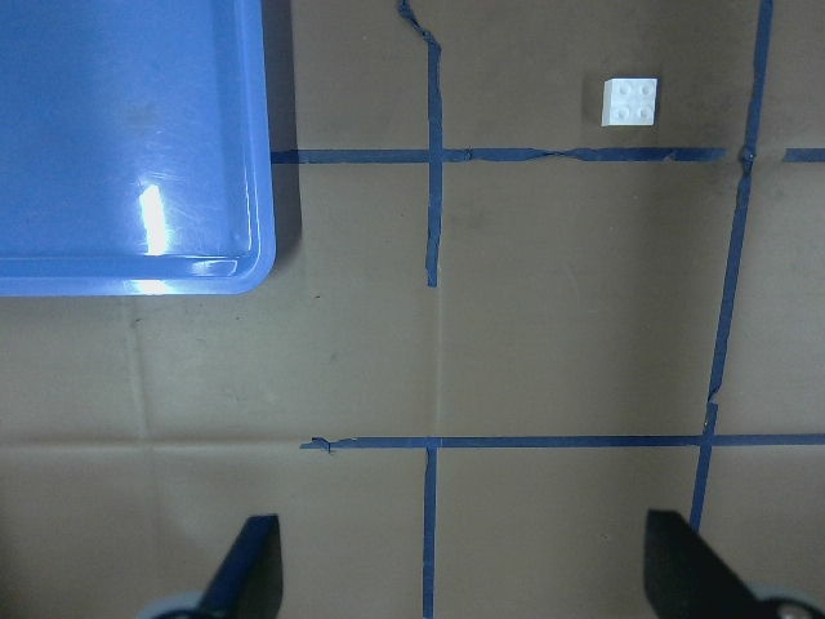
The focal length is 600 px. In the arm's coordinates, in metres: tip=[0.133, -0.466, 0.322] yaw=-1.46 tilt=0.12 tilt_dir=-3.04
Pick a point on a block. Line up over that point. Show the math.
Block: pixel (628, 96)
Where the gripper would land: (431, 297)
Offset right in the picture ≈ 0.142 m
Offset up in the picture ≈ 0.148 m
Picture right, in the arm's axes = (cos(yaw), sin(yaw)) = (cos(-1.46), sin(-1.46)) = (0.111, -0.994)
Picture up, in the arm's axes = (-sin(yaw), cos(yaw)) = (0.994, 0.111)
Move = offset right × picture right + offset up × picture up = 0.142 × (0.111, -0.994) + 0.148 × (0.994, 0.111) = (0.163, -0.125) m
New position = tip + move = (0.133, -0.466) + (0.163, -0.125) = (0.296, -0.591) m
Length of the move = √(0.163² + (-0.125)²) = 0.205 m
Lined up before the move (within 0.02 m)? 0.205 ≥ 0.02, so no
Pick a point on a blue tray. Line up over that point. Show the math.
Blue tray: pixel (135, 174)
Where the gripper would land: (431, 297)
Offset right in the picture ≈ -0.222 m
Offset up in the picture ≈ 0.101 m
Picture right, in the arm's axes = (cos(yaw), sin(yaw)) = (cos(-1.46), sin(-1.46)) = (0.111, -0.994)
Picture up, in the arm's axes = (-sin(yaw), cos(yaw)) = (0.994, 0.111)
Move = offset right × picture right + offset up × picture up = -0.222 × (0.111, -0.994) + 0.101 × (0.994, 0.111) = (0.076, 0.232) m
New position = tip + move = (0.133, -0.466) + (0.076, 0.232) = (0.209, -0.234) m
Length of the move = √(0.076² + 0.232²) = 0.244 m
Lined up before the move (within 0.02 m)? 0.244 ≥ 0.02, so no
